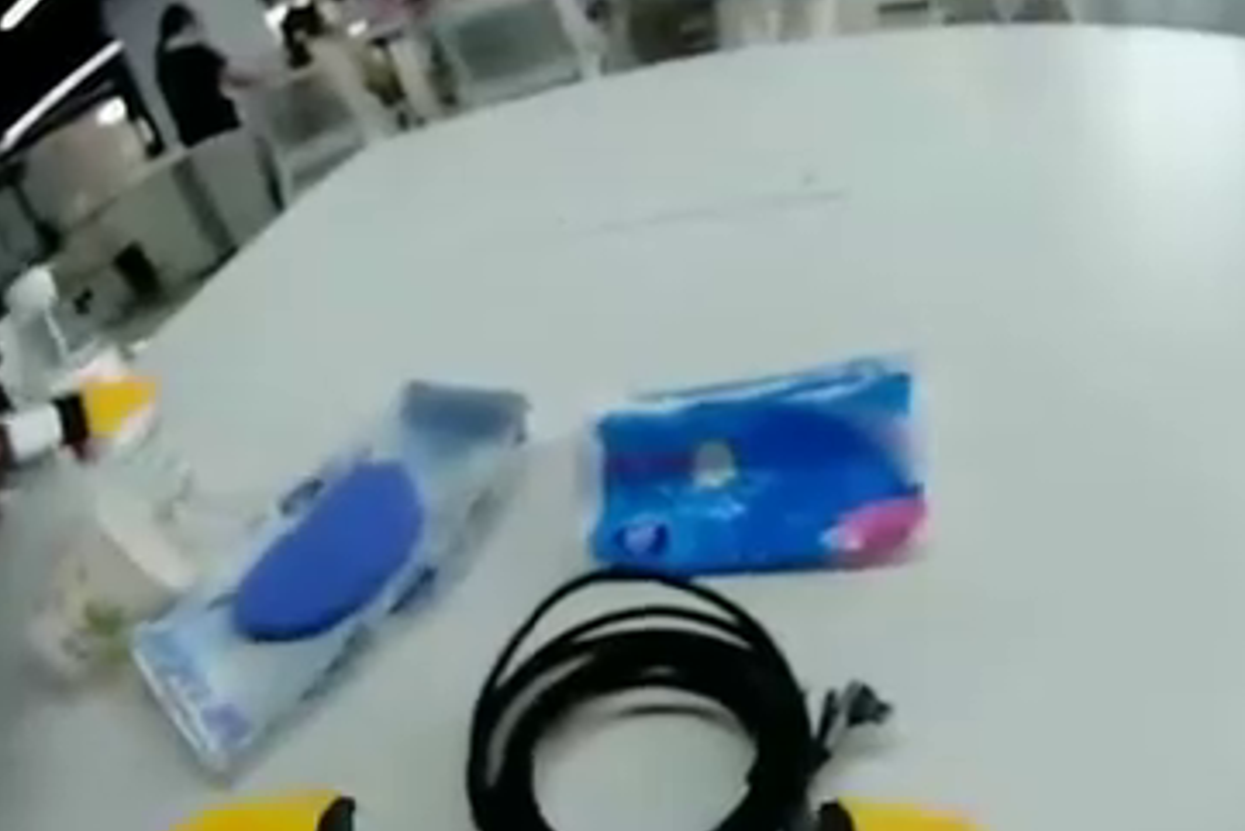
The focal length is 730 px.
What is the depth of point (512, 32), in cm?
236.3
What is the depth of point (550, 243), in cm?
54.2
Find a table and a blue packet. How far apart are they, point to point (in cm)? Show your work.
Table: pixel (1160, 291), depth ≈ 29.2 cm
Blue packet: pixel (757, 463), depth ≈ 28.3 cm
Offset in the image plane ≈ 26.3 cm
Depth offset = 29.2 - 28.3 = 0.9 cm
Distance = √(offset in the image plane² + depth offset²) = √(26.3² + 0.9²) = 26.3 cm
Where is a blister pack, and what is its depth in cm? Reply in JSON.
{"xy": [322, 563], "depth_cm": 31.7}
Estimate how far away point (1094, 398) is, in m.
0.259
